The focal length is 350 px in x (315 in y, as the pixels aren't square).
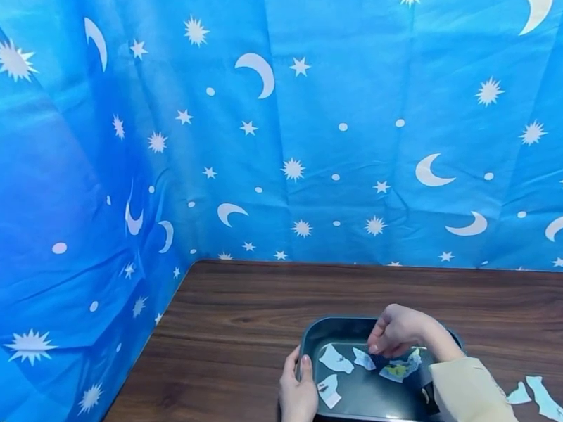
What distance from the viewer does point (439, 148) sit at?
53.7 cm

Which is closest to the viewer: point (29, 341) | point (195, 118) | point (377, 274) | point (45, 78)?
point (45, 78)

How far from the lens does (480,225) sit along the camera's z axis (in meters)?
0.604

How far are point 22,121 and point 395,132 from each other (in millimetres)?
477

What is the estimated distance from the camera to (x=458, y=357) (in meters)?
0.386

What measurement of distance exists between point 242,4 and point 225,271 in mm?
582

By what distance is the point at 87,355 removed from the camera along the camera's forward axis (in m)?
0.474

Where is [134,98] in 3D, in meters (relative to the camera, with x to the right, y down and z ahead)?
(-0.227, -0.195, 0.553)

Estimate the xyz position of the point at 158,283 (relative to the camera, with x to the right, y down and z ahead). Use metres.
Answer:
(-0.236, 0.155, 0.691)

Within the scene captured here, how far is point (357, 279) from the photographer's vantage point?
72.1cm

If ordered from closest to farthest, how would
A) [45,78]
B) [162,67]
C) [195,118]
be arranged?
1. [45,78]
2. [162,67]
3. [195,118]

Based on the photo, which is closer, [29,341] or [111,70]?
[29,341]

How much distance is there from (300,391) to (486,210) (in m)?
0.442

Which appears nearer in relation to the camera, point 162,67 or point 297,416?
point 297,416

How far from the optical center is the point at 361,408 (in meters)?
0.507

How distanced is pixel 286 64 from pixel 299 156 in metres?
0.166

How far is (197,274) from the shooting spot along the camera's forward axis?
817 mm

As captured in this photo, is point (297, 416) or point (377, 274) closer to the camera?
point (297, 416)

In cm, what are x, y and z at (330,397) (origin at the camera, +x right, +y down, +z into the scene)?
(7.6, 31.3, 52.9)

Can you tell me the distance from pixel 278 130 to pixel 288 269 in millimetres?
358

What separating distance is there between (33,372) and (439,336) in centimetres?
47.5

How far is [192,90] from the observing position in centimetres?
58.1

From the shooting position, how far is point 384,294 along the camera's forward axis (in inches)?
26.23
